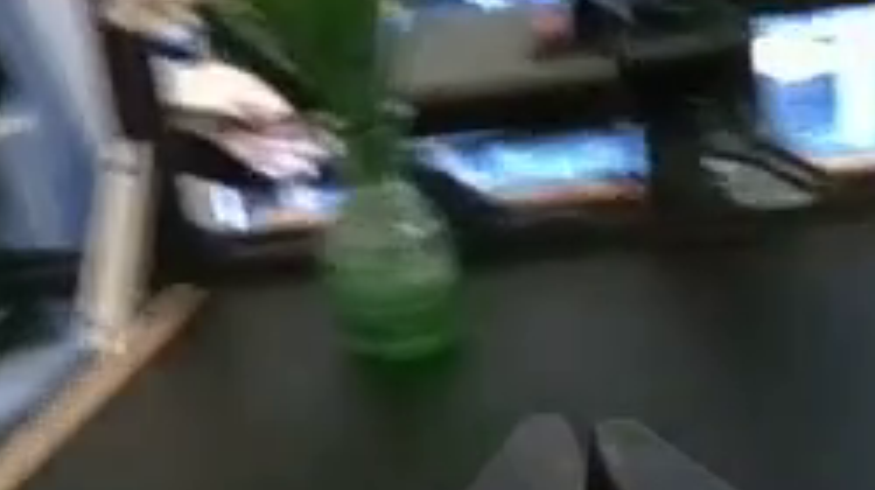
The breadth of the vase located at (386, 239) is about 7.1 cm.
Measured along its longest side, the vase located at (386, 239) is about 13.1 cm.
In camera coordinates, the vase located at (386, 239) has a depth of 61.0 cm.
